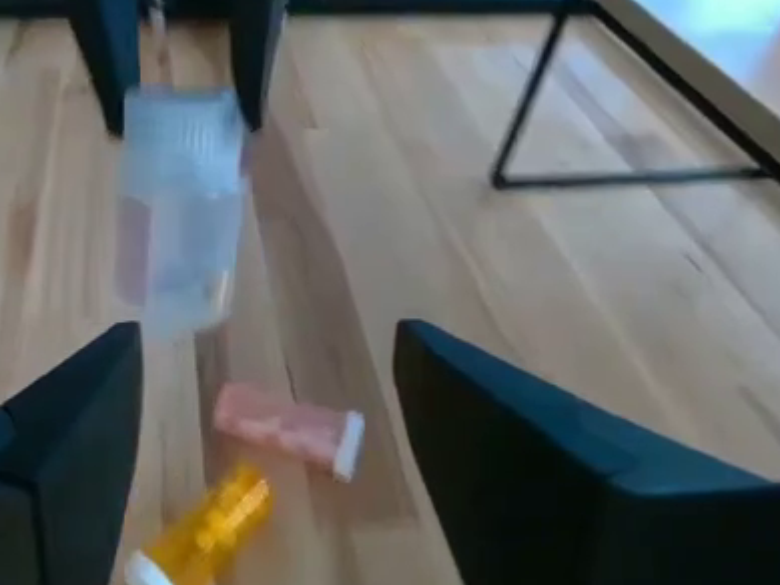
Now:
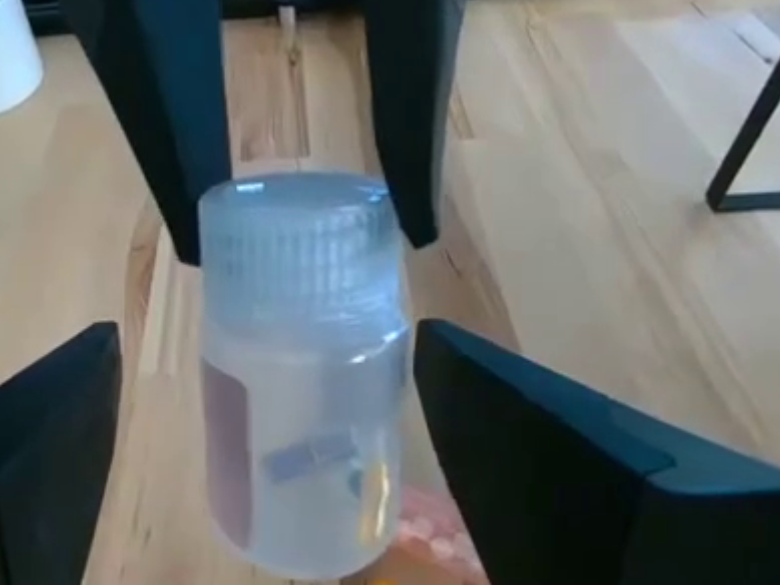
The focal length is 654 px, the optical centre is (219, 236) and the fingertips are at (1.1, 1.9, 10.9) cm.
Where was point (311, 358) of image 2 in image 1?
[188, 191]
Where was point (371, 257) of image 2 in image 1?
[225, 135]
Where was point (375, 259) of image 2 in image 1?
[227, 136]
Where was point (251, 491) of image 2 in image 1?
[147, 271]
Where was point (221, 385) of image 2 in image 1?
[133, 207]
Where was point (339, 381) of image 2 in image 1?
[204, 208]
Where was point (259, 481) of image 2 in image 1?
[152, 267]
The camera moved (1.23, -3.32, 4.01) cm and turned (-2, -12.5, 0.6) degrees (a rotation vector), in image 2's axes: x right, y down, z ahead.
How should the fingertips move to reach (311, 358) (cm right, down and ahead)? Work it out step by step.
Same point in image 1: (188, 191)
Lens distortion: small
Corrected for the turn = (188, 191) rotated by (2, 12.5, -0.6) degrees = (331, 167)
Shift in y = 167 - 358 = -191 px
Pixels from centre = 167 - 236 = -69 px
Depth = (focal length * move down - pixels from centre * move ahead) / shift = (654 * (-3.32) - (-69) * 4.01) / (-191) = (-2171.28 - (-276.69)) / (-191) = -1894.59 / (-191) = 9.9 cm
Right of the camera = (x - centre x) * depth / focal length = (311 - 219) * 9.9 / 654 = 1.4 cm
Down from the camera = (y - centre y) * depth / focal length = (358 - 236) * 9.9 / 654 = 1.8 cm
From the fingertips = (right, down, depth) - fingertips = (1.4, 1.8, 9.9) - (1.1, 1.9, 10.9) = (0.3, -0.1, -1.0) cm
Between the fingers? yes
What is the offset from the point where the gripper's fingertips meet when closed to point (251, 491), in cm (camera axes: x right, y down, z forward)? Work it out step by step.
Same point in image 1: (147, 271)
Lens distortion: small
Corrected for the turn = (147, 271) rotated by (2, 12.5, -0.6) degrees = (291, 248)
Shift in y = 248 - 491 = -243 px
Pixels from centre = 248 - 236 = 12 px
Depth = (focal length * move down - pixels from centre * move ahead) / shift = (654 * (-3.32) - 12 * 4.01) / (-243) = (-2171.28 - 48.12) / (-243) = -2219.4 / (-243) = 9.1 cm
Right of the camera = (x - centre x) * depth / focal length = (251 - 219) * 9.1 / 654 = 0.4 cm
Down from the camera = (y - centre y) * depth / focal length = (491 - 236) * 9.1 / 654 = 3.5 cm
From the fingertips = (right, down, depth) - fingertips = (0.4, 3.5, 9.1) - (1.1, 1.9, 10.9) = (-0.7, 1.6, -1.8) cm
Between the fingers? maybe
